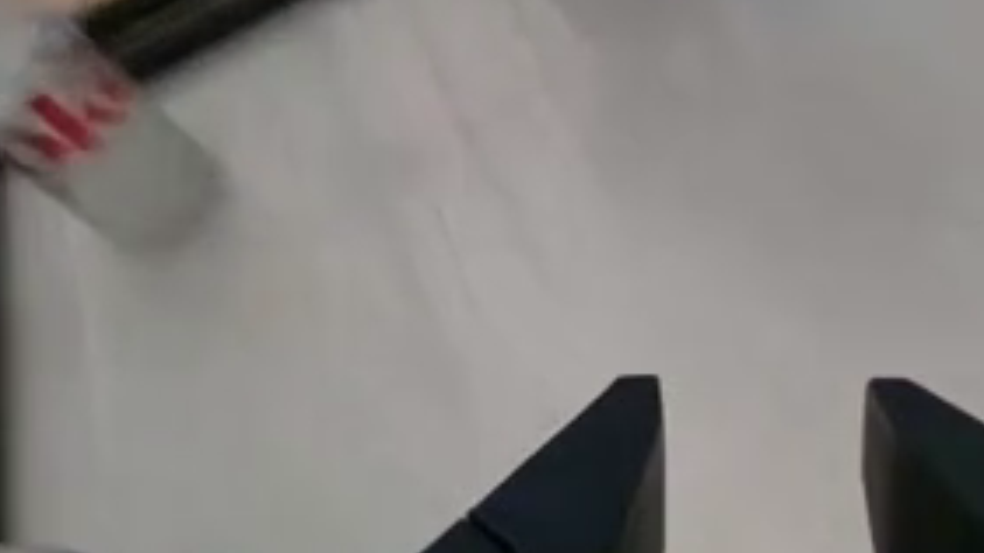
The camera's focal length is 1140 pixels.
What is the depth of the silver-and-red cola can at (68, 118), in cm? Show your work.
Real span ≈ 6.3 cm
Edges: (27, 174), (111, 62)
Span in the image = √((111 − 27)² + (174 − 62)²) = 140 px
Distance from the camera = focal length × real span ÷ span in the image = 1140 × 6.3 ÷ 140 = 51.3 cm
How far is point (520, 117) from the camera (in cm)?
55.8
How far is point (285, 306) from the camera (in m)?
0.537
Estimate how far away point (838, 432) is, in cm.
42.2
